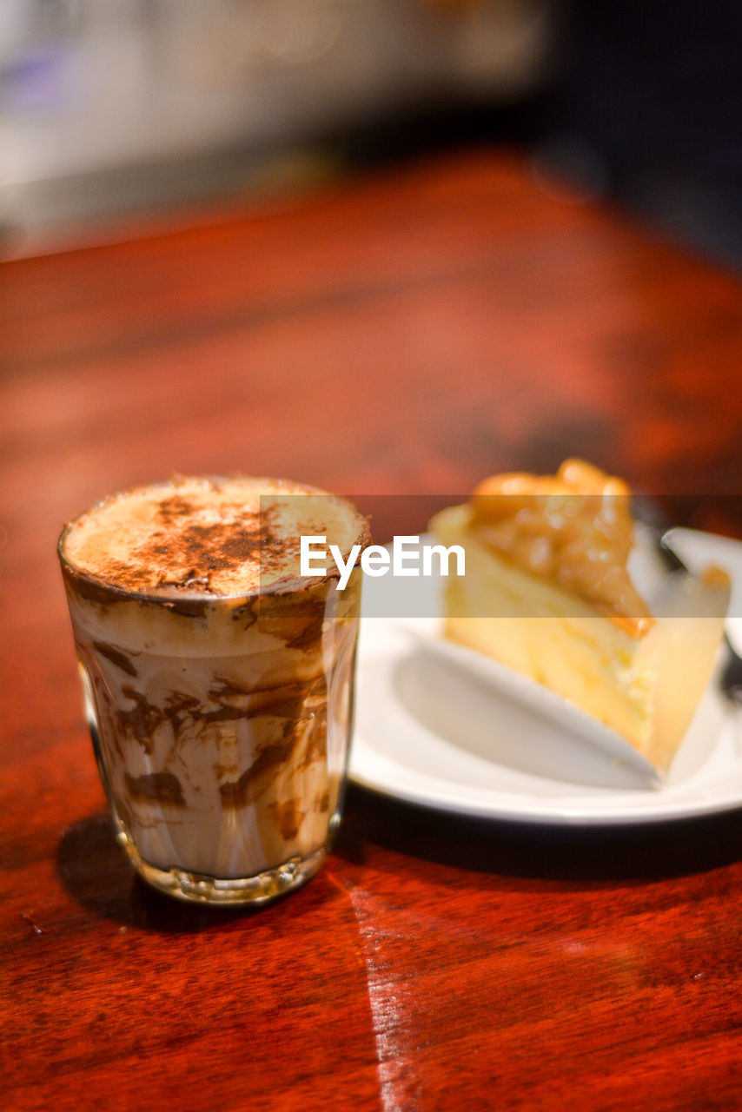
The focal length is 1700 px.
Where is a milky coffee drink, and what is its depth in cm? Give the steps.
Location: (216, 678)
Endpoints: (199, 480), (236, 901)
Span in pixels = √((236 − 199)² + (901 − 480)²) = 423 px
Real span ≈ 10.8 cm
Distance from the camera = focal length × real span ÷ span in pixels = 1700 × 10.8 ÷ 423 = 43.4 cm
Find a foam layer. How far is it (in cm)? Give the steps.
Location: (206, 536)
Endpoints: (62, 549), (364, 520)
Span in pixels = √((364 − 62)² + (549 − 520)²) = 303 px
Real span ≈ 7.9 cm
Distance from the camera = focal length × real span ÷ span in pixels = 1700 × 7.9 ÷ 303 = 44.3 cm
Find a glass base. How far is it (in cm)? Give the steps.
Location: (230, 885)
Endpoints: (139, 874), (306, 881)
Span in pixels = √((306 − 139)² + (881 − 874)²) = 167 px
Real span ≈ 4.4 cm
Distance from the camera = focal length × real span ÷ span in pixels = 1700 × 4.4 ÷ 167 = 44.8 cm
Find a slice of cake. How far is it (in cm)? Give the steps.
Location: (582, 604)
Endpoints: (471, 499), (693, 709)
Span in pixels = √((693 − 471)² + (709 − 499)²) = 306 px
Real span ≈ 9.6 cm
Distance from the camera = focal length × real span ÷ span in pixels = 1700 × 9.6 ÷ 306 = 53.3 cm
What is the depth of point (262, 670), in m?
0.42
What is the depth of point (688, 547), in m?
0.59
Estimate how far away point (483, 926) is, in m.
0.43
